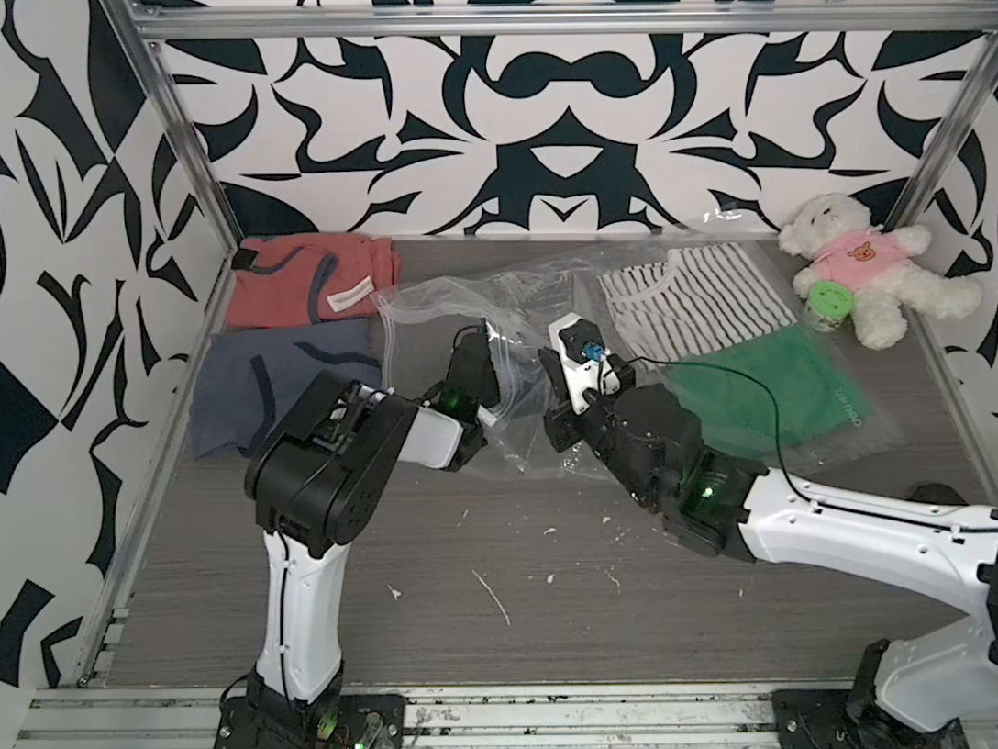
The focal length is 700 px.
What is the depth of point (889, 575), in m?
0.501
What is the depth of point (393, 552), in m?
0.888
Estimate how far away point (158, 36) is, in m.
0.948
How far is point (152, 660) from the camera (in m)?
0.805
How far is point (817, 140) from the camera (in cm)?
111.4
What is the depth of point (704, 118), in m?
1.091
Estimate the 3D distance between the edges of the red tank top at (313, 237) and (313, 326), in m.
0.177
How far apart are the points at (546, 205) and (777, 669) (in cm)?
77.2
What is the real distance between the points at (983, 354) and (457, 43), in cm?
89.8
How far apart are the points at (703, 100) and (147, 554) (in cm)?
100.2
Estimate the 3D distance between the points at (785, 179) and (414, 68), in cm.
62.7
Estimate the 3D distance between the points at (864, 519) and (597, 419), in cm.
24.3
